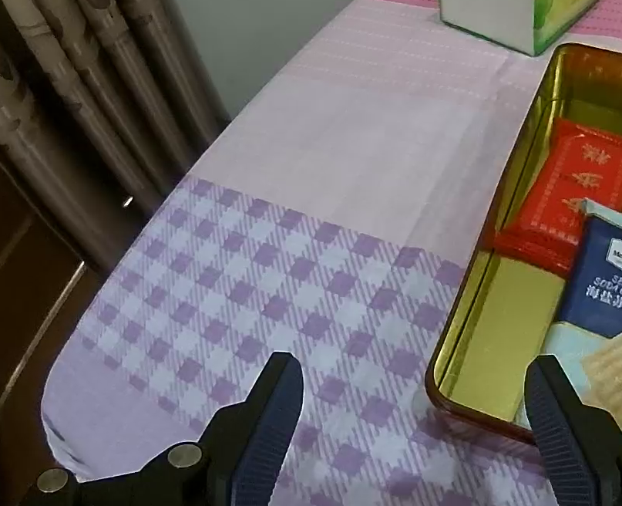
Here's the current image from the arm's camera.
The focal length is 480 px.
[request] Where in the image can you see the counter?
[reply] (271, 273)
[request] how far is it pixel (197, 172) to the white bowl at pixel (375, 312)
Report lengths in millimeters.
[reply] not in frame
